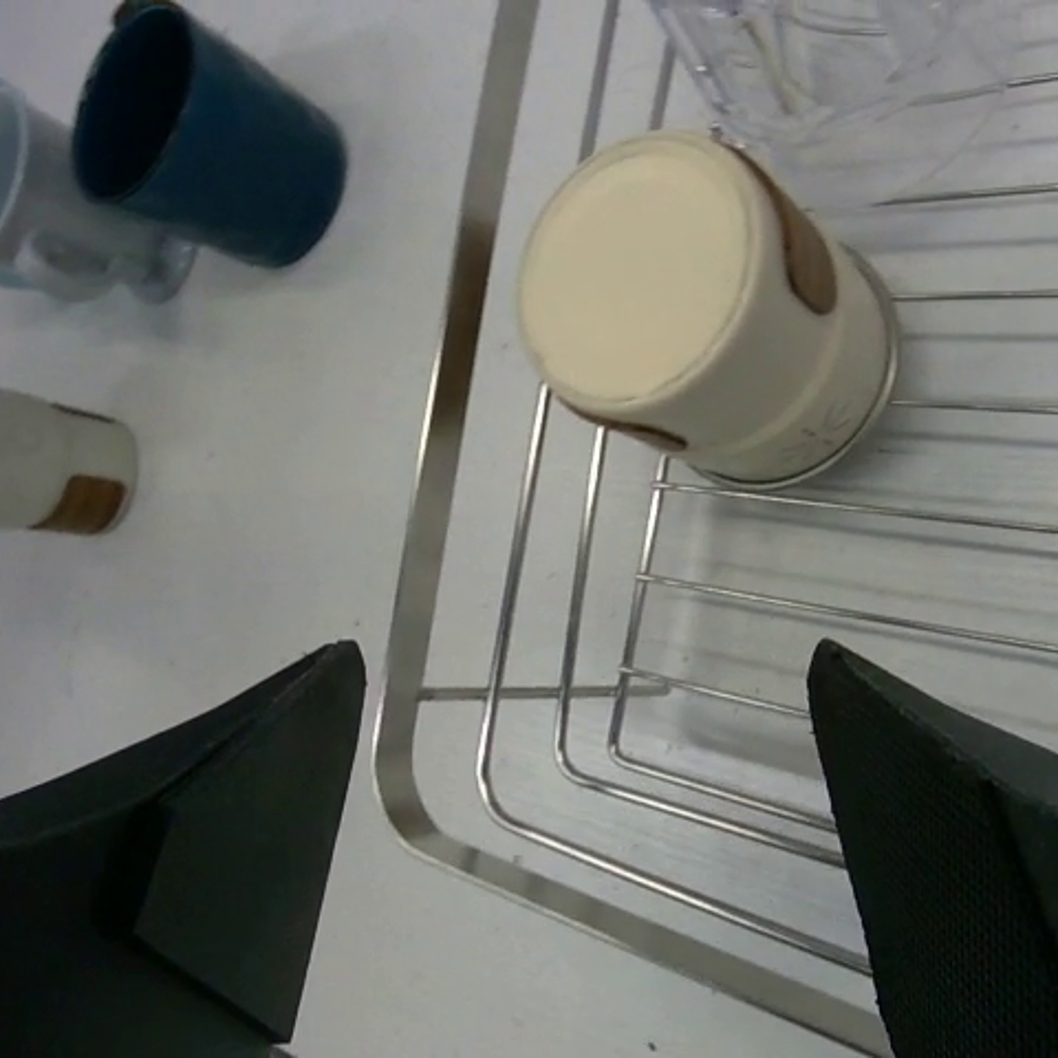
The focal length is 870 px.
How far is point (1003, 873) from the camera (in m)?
0.08
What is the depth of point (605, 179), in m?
0.19
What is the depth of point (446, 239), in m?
0.37
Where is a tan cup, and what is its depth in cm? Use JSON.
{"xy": [5, 461], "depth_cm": 41.5}
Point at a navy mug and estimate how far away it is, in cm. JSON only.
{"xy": [190, 137], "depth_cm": 34.2}
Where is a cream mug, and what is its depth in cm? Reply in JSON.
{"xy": [695, 318], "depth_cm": 17.8}
